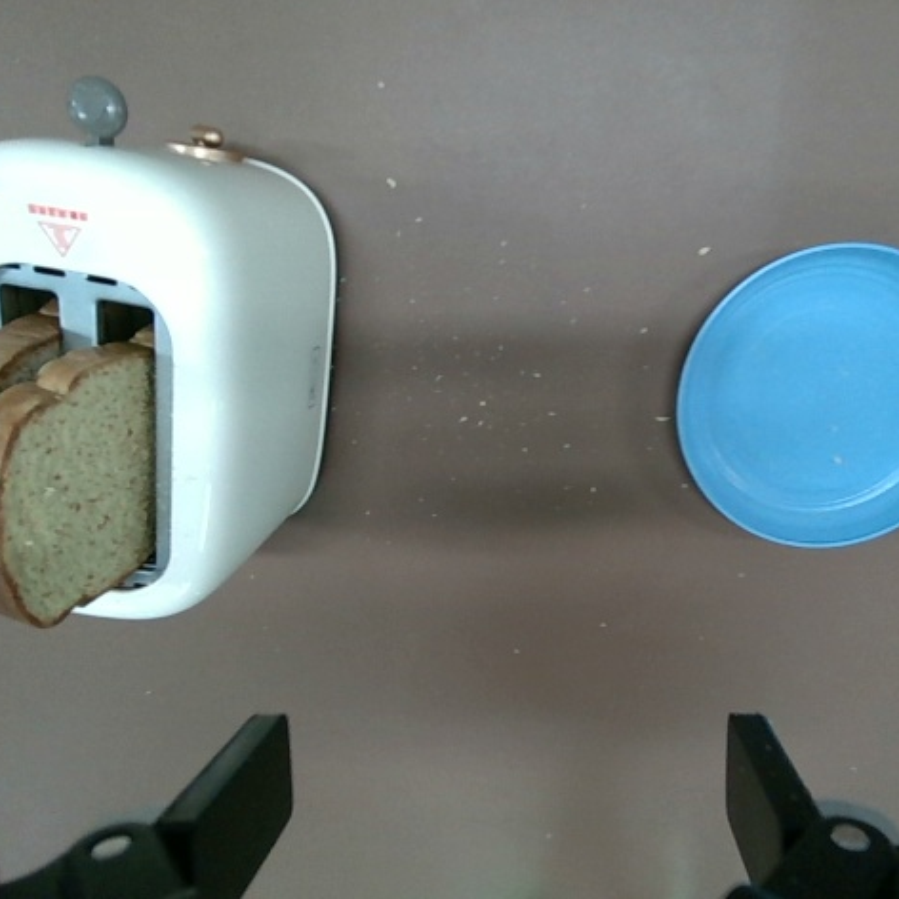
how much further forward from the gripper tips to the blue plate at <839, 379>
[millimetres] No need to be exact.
324 mm
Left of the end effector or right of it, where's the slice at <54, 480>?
left
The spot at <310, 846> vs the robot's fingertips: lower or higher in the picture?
lower
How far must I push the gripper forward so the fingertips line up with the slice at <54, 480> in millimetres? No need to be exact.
126 mm
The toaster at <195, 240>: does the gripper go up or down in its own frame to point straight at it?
up
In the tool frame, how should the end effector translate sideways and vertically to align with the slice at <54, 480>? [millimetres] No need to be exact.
left by 188 mm; up by 39 mm
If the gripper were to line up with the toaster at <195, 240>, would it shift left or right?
left
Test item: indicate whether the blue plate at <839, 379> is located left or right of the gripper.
right
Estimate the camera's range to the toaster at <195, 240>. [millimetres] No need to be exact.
309 mm
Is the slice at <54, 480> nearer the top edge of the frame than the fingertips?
yes
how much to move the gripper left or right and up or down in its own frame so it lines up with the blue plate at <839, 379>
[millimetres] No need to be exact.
right by 192 mm; up by 80 mm
